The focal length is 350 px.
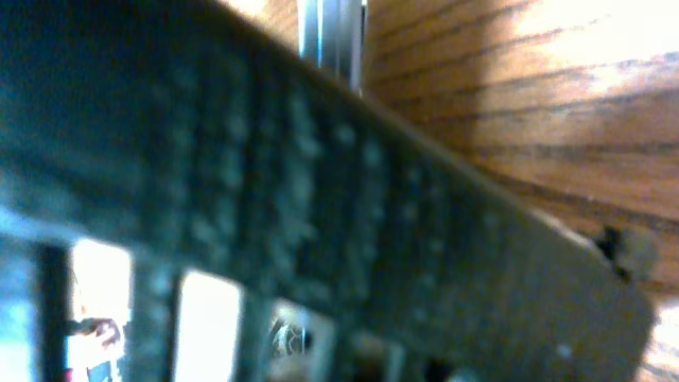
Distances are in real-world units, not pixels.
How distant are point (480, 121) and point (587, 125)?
0.02m

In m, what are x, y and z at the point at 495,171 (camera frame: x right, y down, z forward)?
(0.035, -0.004, 0.076)

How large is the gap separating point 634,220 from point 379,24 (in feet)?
0.26

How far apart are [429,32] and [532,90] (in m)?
0.03

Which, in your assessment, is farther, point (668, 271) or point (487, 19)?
point (487, 19)

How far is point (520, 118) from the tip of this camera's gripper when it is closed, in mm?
67

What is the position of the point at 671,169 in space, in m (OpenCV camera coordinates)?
(0.052, -0.003, 0.053)

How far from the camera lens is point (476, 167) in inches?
3.13

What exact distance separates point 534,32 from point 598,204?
3.5 cm

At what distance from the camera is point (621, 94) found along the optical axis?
0.188 feet

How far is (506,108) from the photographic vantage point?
0.07 m

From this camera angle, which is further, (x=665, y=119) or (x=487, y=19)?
(x=487, y=19)

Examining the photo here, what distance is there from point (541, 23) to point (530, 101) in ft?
0.05

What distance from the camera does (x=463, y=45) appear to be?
80mm

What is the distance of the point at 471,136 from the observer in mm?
80

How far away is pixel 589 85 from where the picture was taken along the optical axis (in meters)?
0.06

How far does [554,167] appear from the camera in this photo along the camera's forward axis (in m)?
0.07

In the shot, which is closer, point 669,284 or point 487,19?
point 669,284

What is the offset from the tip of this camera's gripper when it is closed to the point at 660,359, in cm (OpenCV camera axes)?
(5.3, -0.7, -3.9)

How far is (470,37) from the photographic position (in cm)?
7.9

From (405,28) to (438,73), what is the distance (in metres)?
0.02

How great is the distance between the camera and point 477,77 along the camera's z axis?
7.8 cm

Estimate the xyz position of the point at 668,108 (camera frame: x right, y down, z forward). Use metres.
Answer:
(0.051, -0.012, 0.053)
